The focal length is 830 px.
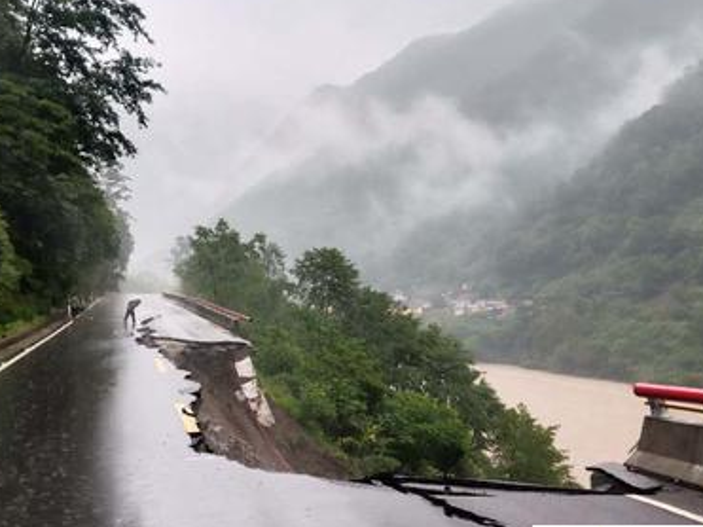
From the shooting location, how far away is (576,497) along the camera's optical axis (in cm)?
734

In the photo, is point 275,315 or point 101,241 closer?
point 101,241

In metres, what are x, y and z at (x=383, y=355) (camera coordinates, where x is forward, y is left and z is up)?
(62.52, -2.41, -6.90)

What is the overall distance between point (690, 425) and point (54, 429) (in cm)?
721

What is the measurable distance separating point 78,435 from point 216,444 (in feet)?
5.57

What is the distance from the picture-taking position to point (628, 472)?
8.33 metres

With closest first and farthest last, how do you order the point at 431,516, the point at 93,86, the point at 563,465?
the point at 431,516 → the point at 93,86 → the point at 563,465

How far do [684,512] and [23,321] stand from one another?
26.3 m

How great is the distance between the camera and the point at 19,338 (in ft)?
79.2

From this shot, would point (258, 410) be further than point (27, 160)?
No

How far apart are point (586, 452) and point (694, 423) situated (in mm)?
64384

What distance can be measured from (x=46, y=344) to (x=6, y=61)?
13221mm

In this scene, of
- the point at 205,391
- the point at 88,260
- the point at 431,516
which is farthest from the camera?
the point at 88,260

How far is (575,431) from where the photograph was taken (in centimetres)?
7716

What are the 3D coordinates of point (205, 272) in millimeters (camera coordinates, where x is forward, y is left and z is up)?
(75625, 13288, -782)

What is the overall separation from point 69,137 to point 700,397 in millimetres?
28072

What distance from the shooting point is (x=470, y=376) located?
63668 mm

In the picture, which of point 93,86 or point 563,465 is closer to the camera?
point 93,86

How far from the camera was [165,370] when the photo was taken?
672 inches

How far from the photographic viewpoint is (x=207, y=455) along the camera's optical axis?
9.02 m

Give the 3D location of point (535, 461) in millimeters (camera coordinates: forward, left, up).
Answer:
(54324, -11936, -12871)

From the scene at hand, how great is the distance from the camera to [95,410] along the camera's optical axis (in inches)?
461

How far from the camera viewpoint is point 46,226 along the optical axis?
34.0m
